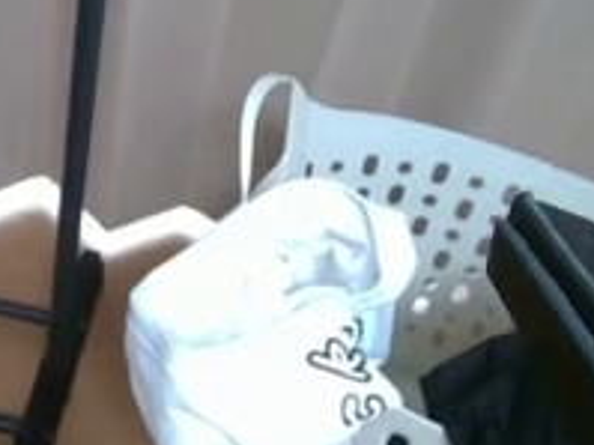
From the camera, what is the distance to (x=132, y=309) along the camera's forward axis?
2.433 ft

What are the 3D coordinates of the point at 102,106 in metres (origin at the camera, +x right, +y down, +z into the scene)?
(-0.227, -0.137, 1.128)

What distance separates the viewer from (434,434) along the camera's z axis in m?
0.715

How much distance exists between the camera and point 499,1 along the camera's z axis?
1046 mm

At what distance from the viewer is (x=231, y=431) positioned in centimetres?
69.7

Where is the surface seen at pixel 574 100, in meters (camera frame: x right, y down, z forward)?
(0.279, -0.126, 1.115)

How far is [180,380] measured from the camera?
2.271 ft

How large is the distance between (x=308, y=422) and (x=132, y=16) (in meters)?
0.529

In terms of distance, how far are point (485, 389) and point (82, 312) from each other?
55.6 centimetres

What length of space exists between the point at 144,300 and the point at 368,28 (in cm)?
46.5

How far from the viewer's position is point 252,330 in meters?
0.720

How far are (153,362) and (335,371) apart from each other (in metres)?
0.133

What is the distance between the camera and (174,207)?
4.133ft

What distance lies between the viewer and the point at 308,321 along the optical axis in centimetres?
71.6

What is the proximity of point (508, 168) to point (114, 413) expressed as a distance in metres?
0.473

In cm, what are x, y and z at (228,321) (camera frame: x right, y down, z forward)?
(-5.3, 7.4, 73.4)

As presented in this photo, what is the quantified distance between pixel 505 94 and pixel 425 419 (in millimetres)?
492

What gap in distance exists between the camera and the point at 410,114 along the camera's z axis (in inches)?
45.45
